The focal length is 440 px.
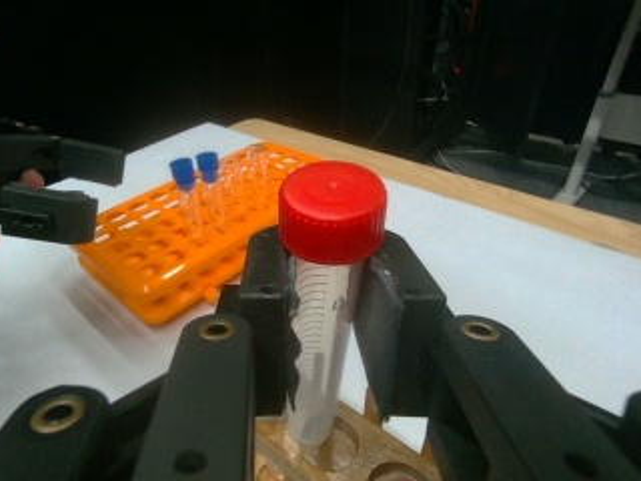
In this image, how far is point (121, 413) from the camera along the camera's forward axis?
0.201 feet

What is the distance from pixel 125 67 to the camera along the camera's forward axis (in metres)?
1.159

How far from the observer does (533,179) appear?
5.882 feet

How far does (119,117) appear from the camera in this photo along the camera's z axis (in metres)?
1.183

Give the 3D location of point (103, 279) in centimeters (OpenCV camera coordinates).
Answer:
(-18.0, 3.2, 34.3)

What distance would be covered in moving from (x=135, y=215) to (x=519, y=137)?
1596 mm

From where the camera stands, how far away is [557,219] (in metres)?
0.479

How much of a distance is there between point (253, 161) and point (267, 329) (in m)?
0.397

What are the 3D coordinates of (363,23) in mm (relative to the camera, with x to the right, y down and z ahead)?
(139, -718, 1452)

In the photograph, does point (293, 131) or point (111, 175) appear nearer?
point (111, 175)

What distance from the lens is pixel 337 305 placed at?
88 mm

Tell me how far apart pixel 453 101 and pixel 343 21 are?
737mm

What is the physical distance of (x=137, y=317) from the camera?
1.040ft

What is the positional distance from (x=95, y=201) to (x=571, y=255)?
38.5 centimetres

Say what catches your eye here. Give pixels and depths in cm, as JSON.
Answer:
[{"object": "red-capped tube", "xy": [323, 301], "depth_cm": 8.6}]

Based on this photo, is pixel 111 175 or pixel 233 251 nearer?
pixel 111 175

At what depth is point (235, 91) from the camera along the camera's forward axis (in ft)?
5.200

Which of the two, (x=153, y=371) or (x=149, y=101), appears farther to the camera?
(x=149, y=101)
